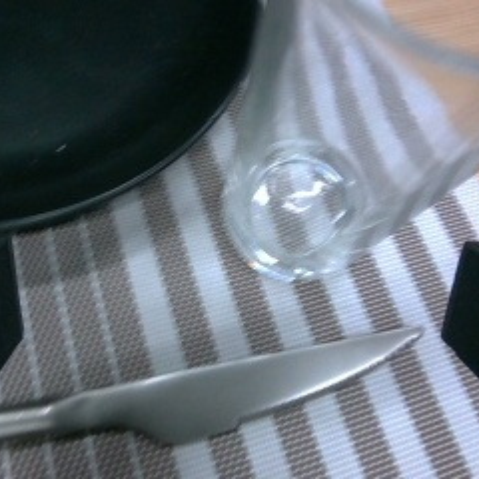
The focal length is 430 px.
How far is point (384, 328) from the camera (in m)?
0.155
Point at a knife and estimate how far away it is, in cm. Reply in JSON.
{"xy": [188, 394], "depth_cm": 14.0}
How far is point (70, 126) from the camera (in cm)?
16.9
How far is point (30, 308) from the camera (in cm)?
15.1
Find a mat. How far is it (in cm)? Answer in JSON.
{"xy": [108, 290], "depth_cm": 15.5}
